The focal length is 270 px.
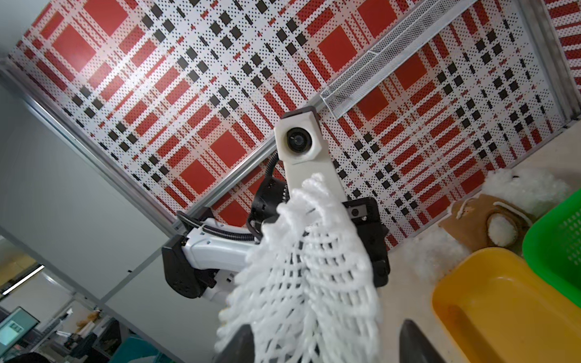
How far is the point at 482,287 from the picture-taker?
1.503ft

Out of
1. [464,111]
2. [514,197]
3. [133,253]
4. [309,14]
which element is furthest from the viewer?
[133,253]

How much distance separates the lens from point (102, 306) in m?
0.98

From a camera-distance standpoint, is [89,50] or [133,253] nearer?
[89,50]

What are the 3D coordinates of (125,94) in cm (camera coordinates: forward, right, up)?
(71.3, -39.2, 19.5)

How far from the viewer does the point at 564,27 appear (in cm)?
54.2

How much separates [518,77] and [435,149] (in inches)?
10.07

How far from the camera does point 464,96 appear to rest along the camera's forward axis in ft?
2.15

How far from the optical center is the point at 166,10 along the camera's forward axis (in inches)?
25.35

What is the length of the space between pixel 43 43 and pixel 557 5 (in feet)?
3.75

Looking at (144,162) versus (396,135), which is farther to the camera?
(144,162)

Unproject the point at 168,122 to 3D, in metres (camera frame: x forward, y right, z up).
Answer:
(0.727, -0.298, 0.138)

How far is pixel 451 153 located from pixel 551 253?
38.5 cm

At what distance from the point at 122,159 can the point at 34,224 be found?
36.8 cm

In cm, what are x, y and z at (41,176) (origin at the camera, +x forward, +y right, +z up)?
(82.5, -66.8, 1.0)

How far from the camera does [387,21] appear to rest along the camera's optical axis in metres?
0.61

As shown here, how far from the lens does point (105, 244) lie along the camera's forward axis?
2.934ft

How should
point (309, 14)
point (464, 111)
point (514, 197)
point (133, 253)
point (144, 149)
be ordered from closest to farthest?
point (514, 197), point (309, 14), point (464, 111), point (144, 149), point (133, 253)

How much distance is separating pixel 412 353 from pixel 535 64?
854 mm

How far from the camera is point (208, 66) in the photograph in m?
0.68

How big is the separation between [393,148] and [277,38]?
1.264 ft

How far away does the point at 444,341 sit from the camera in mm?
449

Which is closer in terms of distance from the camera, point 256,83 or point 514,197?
point 514,197
